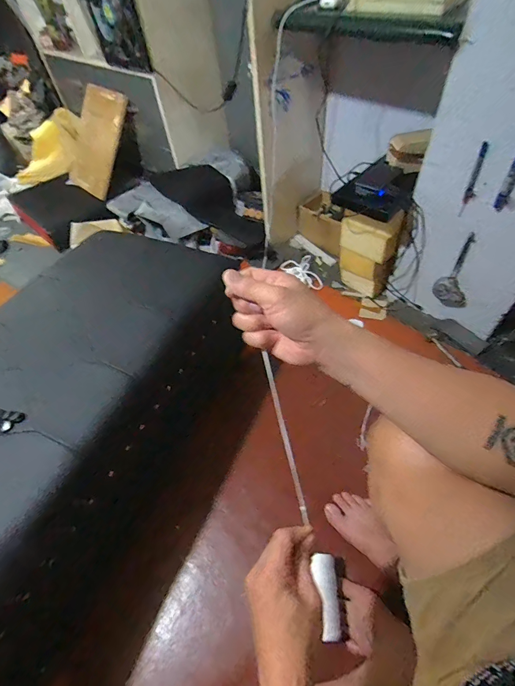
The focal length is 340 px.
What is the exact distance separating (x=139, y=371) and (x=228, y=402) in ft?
0.715

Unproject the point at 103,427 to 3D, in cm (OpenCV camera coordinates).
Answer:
(-33.6, 18.4, 73.8)

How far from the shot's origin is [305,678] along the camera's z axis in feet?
1.005

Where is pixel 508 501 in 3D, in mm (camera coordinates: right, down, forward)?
(266, 169, 359)

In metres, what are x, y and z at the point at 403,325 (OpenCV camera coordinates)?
(0.456, -0.056, 1.056)

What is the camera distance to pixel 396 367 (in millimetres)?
340

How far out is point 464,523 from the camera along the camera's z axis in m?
0.379

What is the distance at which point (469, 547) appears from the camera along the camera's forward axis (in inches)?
14.82

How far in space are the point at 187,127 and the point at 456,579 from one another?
1.483m

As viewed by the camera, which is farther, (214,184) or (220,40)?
(214,184)

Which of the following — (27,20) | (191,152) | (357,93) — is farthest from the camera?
(27,20)

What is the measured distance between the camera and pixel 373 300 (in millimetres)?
1125

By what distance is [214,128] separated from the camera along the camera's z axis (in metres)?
1.281

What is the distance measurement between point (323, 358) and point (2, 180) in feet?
6.874

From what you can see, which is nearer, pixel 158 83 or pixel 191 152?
pixel 158 83

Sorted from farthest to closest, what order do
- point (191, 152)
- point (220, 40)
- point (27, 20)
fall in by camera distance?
point (27, 20), point (191, 152), point (220, 40)

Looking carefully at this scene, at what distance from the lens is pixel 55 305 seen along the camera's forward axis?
0.737 m

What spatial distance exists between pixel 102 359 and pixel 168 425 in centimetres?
21.3

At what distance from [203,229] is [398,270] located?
0.669 meters

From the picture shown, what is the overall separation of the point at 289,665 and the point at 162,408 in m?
0.563

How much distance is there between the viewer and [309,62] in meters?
0.915

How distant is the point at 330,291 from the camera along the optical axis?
3.761ft

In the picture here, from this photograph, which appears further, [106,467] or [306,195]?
[306,195]
